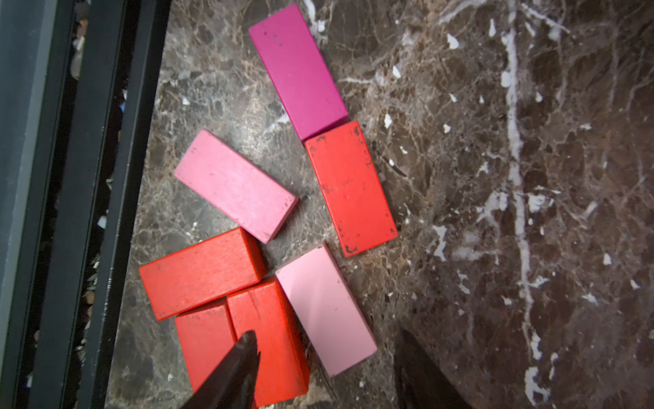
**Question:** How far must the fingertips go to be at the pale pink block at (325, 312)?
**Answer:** 1.1 in.

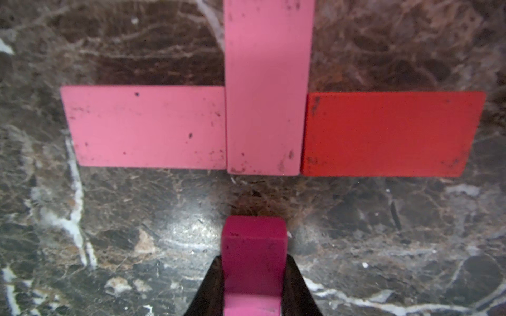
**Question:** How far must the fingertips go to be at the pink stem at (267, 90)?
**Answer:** 3.2 in.

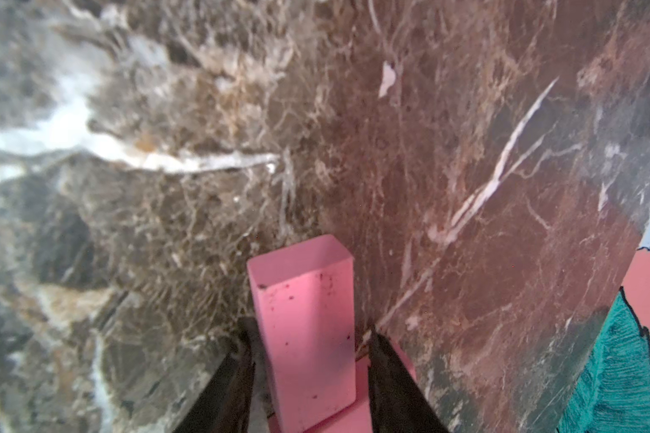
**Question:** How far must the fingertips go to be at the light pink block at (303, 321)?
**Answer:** 1.1 in.

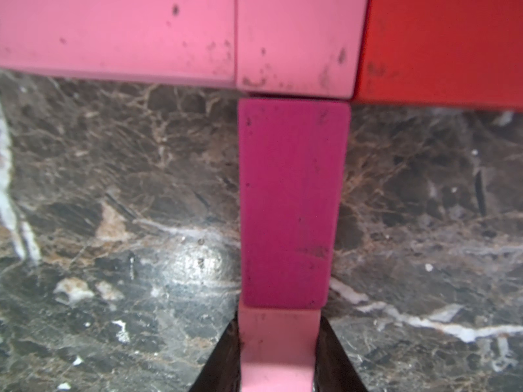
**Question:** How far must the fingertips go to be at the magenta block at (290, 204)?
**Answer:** 2.3 in.

